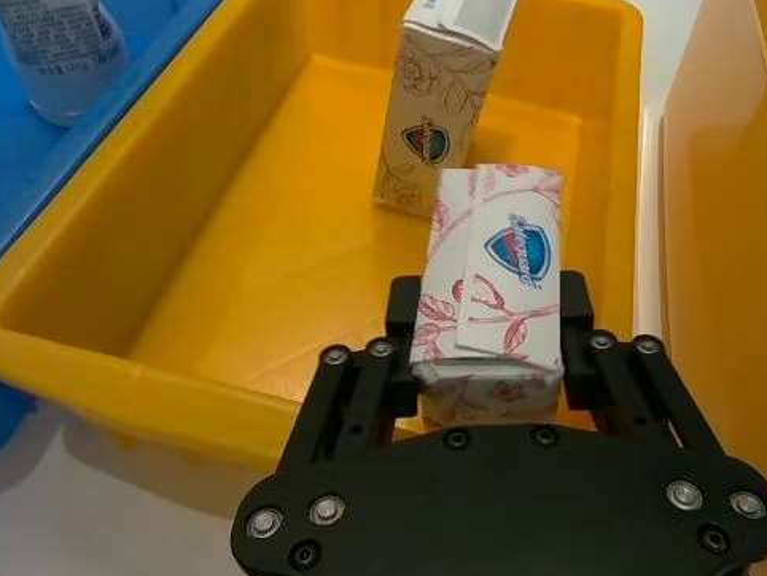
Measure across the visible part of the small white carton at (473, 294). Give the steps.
Real size ≈ 3.4 cm
Edge pixels: (420, 295), (558, 294)
Apparent size = √((558 - 420)² + (295 - 294)²) = 138 px
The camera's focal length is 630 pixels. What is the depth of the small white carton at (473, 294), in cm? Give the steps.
Depth = focal length · real size / apparent size = 630 · 3.4 / 138 = 15.5 cm
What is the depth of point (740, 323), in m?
0.188
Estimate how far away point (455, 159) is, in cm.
25.2
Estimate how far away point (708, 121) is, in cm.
24.8
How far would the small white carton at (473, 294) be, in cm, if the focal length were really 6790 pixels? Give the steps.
Depth = focal length · real size / apparent size = 6790 · 3.4 / 138 = 167.3 cm
